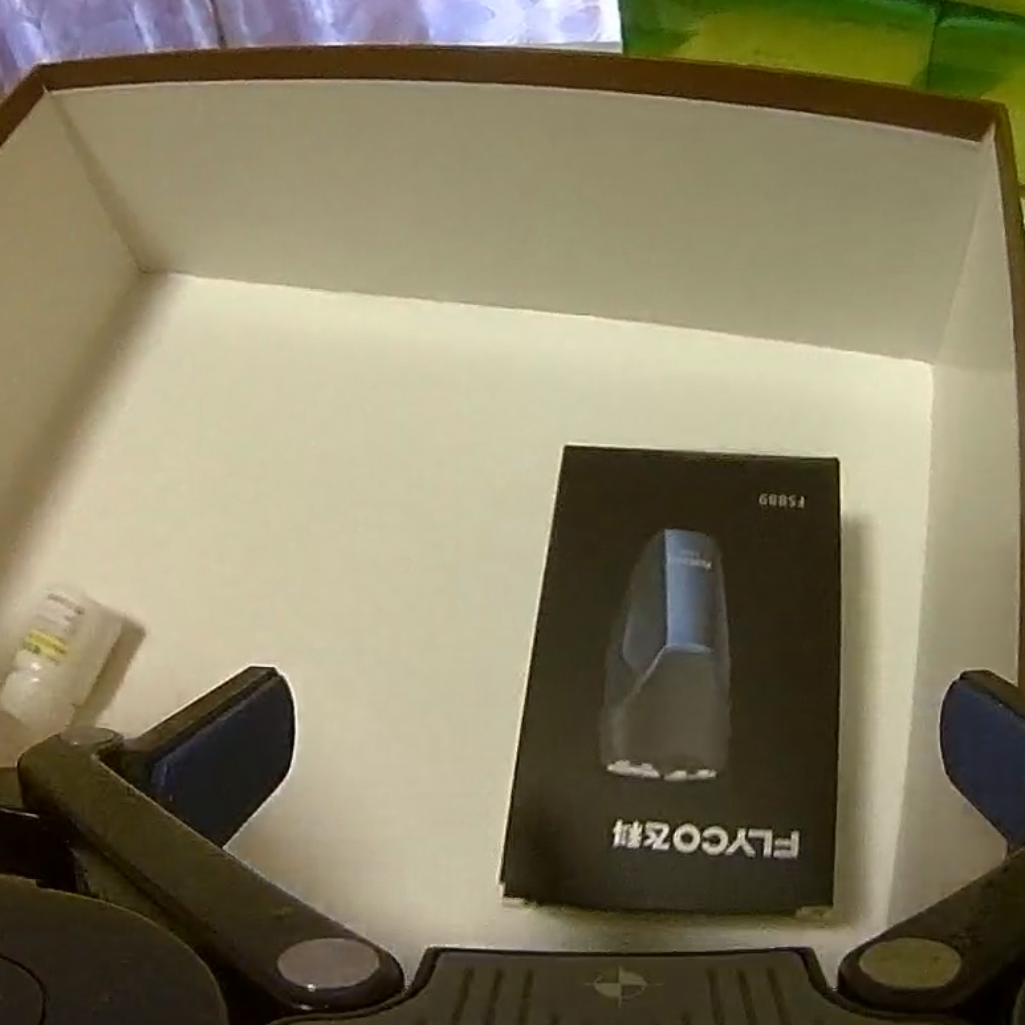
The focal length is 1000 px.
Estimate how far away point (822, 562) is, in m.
0.259
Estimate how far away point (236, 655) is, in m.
0.300
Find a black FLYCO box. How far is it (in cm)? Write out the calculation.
Location: (683, 692)
Edge pixels: (529, 675), (838, 690)
Span in pixels = sqrt((838 - 529)**2 + (690 - 675)**2) = 309 px
Real span ~ 7.8 cm
Distance = focal length * real span / span in pixels = 1000 * 7.8 / 309 = 25.2 cm
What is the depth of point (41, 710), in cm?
27.1
